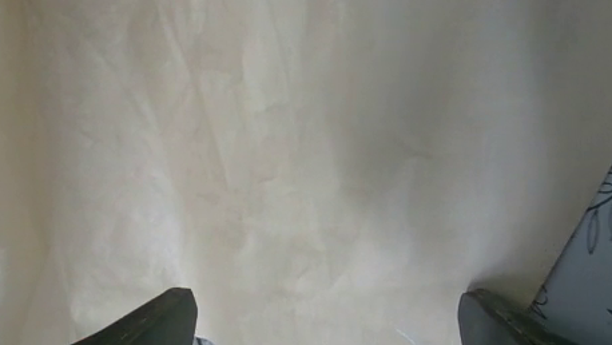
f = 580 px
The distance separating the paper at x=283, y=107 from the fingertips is 7.5 centimetres.
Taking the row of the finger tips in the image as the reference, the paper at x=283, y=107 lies above it.
